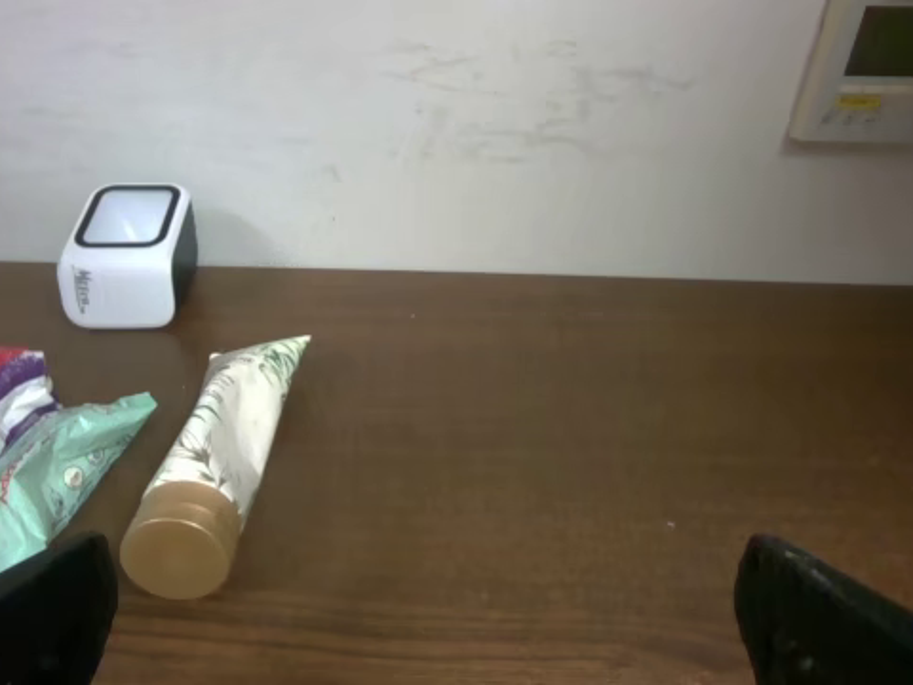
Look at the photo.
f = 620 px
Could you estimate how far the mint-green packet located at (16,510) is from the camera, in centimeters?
28.0 centimeters.
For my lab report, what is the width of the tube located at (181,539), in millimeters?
48 millimeters.
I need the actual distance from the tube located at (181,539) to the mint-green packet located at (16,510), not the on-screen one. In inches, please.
3.2 inches.
